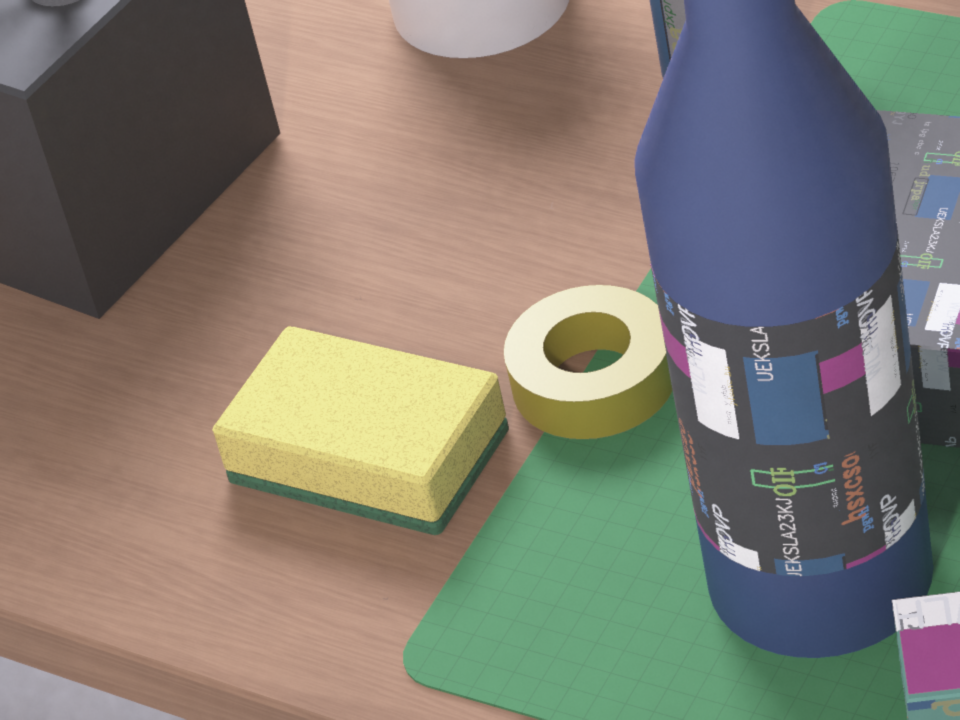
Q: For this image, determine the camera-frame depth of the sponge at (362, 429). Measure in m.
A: That's 1.161 m.
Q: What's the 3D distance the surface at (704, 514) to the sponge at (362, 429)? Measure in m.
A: About 0.149 m.
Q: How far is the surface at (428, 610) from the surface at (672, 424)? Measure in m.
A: About 0.116 m.
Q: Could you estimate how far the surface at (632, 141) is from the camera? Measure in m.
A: Maybe 1.295 m.
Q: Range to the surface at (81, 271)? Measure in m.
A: 1.252 m or so.
